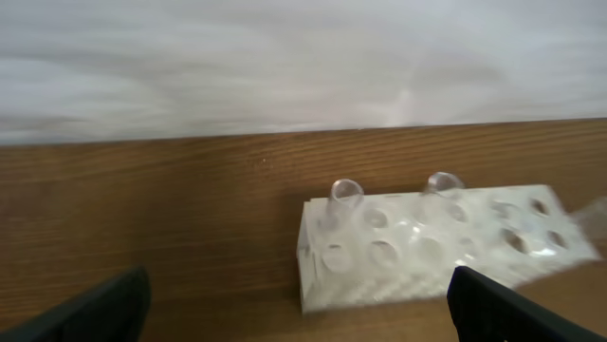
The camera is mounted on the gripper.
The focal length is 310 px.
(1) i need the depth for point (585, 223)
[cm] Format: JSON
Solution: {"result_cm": 31.3}
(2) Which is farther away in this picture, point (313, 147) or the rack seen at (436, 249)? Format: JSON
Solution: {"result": "point (313, 147)"}
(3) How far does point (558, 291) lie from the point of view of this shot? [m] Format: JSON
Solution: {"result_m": 0.272}
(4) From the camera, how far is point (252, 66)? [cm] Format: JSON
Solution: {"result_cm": 28.4}
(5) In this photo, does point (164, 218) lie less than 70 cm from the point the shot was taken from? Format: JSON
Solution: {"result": true}
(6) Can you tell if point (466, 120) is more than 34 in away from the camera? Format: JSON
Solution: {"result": false}
